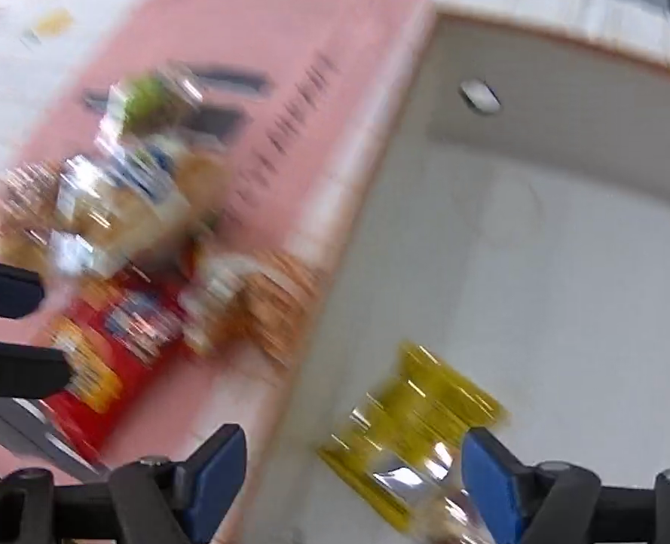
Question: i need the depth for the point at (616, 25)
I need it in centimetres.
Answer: It's 43.2 centimetres away.

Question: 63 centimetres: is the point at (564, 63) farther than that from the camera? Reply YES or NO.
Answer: NO.

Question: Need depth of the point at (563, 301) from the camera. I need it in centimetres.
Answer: The point at (563, 301) sits about 32.9 centimetres away.

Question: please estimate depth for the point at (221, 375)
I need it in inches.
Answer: It's 13.4 inches away.

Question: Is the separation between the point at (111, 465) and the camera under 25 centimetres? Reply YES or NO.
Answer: NO.

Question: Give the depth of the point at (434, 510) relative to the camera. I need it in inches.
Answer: Its depth is about 10.8 inches.

